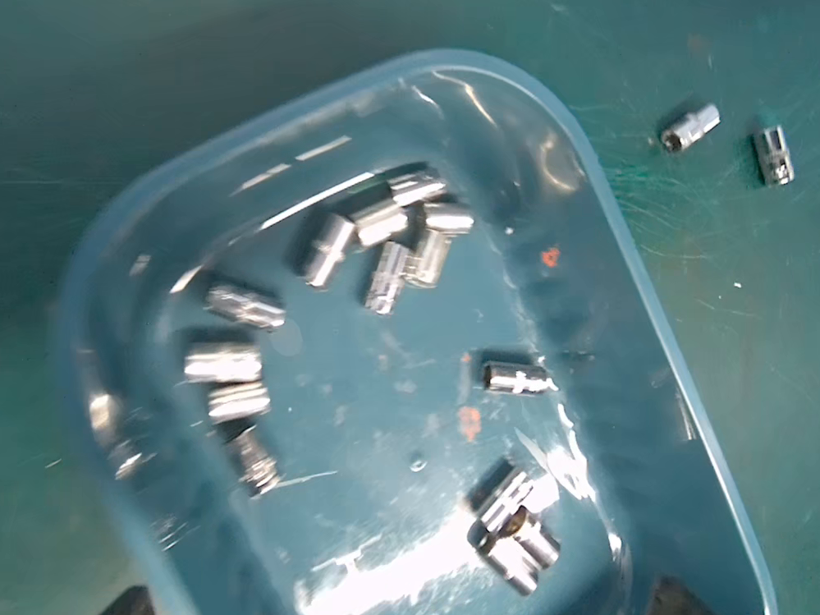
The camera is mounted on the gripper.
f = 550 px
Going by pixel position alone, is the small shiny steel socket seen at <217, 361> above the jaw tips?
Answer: Yes.
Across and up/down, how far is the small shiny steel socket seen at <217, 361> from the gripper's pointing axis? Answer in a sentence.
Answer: The alignment correction needed for the small shiny steel socket seen at <217, 361> in the gripper frame is 65 mm to the left and 28 mm down.
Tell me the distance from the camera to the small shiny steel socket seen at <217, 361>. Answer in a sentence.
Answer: The camera is separated from the small shiny steel socket seen at <217, 361> by 190 mm.
